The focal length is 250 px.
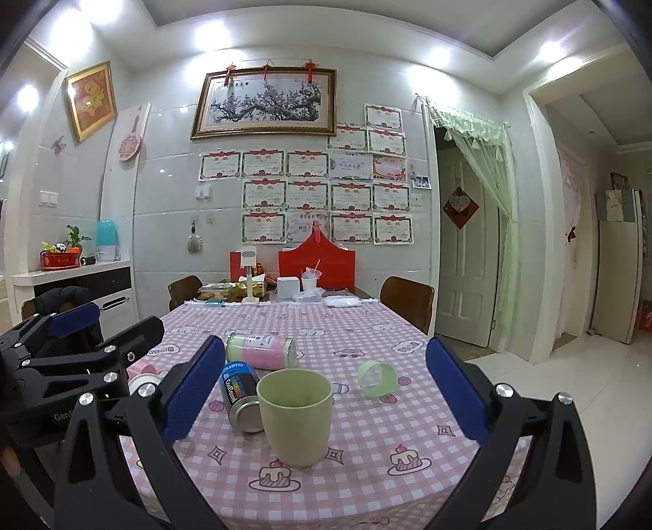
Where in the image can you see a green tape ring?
(376, 378)

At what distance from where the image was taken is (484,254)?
6.689ft

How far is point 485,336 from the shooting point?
2032mm

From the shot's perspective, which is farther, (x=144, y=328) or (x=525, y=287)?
(x=525, y=287)

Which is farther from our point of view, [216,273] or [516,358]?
[516,358]

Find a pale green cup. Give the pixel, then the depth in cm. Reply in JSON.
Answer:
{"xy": [296, 416], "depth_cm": 20.5}

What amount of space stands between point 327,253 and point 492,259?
1672 mm

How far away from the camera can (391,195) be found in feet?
5.210

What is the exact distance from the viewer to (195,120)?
1360 mm

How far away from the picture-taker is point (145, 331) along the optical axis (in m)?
0.119

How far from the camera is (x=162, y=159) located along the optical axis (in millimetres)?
1372

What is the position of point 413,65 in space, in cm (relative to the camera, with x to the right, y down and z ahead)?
(76.3, -172.4, 152.7)

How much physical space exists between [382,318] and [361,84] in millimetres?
1670

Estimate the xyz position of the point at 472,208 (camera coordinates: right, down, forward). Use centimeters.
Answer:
(144.7, -57.8, 210.9)

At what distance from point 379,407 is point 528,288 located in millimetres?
2153

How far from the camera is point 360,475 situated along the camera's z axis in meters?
0.209

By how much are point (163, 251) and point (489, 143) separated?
8.768 feet

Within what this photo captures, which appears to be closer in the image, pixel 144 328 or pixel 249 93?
pixel 144 328

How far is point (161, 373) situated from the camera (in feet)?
1.299
